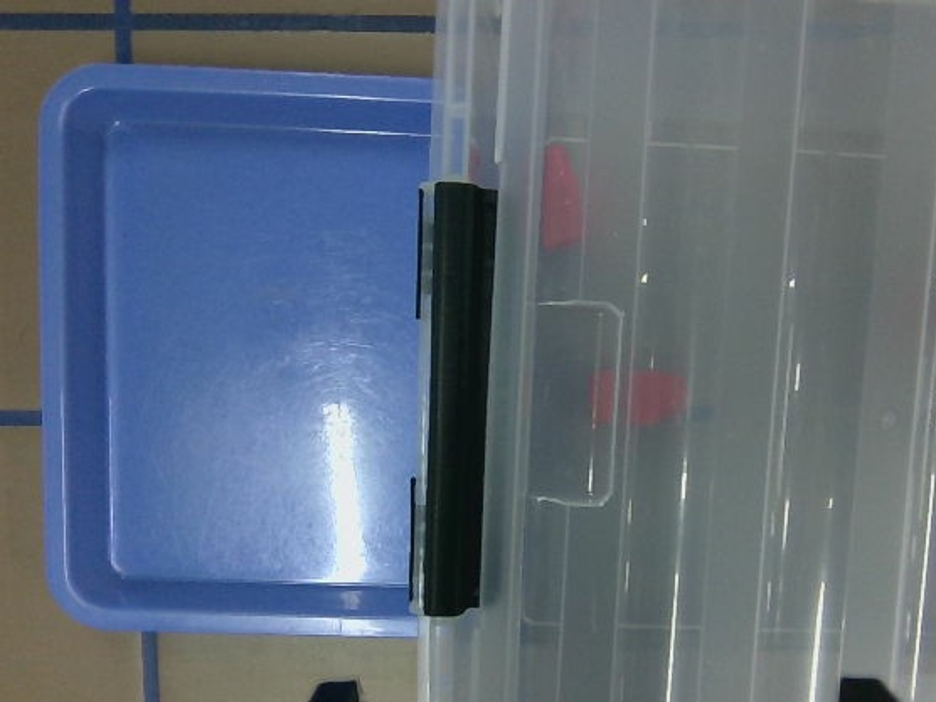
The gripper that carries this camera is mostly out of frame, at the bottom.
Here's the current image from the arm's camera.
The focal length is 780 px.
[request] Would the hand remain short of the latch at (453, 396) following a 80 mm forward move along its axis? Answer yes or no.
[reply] Yes.
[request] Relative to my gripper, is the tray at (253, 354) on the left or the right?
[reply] Left.
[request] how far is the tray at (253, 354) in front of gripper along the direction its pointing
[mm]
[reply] 332 mm.
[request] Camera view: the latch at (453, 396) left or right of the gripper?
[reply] Left.
